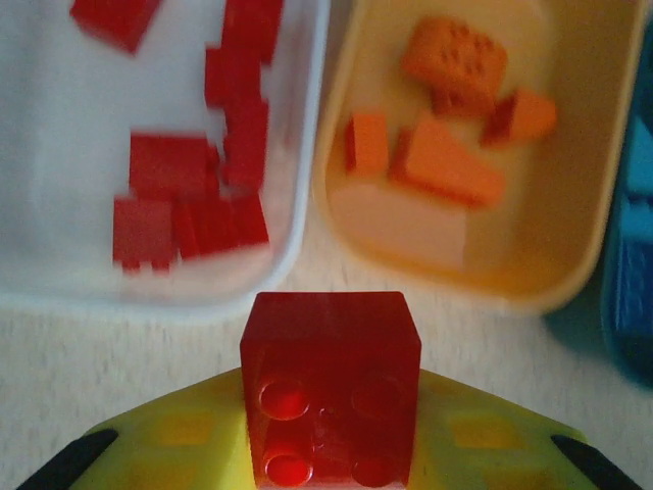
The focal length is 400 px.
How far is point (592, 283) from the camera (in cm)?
22.2
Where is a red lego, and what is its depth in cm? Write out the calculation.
Pixel: (330, 361)
Edge pixels: (244, 389), (416, 389)
Size in the image = 416 - 244 = 172 px
Actual size ≈ 3.0 cm
Distance from the camera = focal length · actual size / size in the image = 400 · 3.0 / 172 = 7.0 cm
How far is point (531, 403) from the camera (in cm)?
27.7
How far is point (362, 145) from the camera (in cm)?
22.5
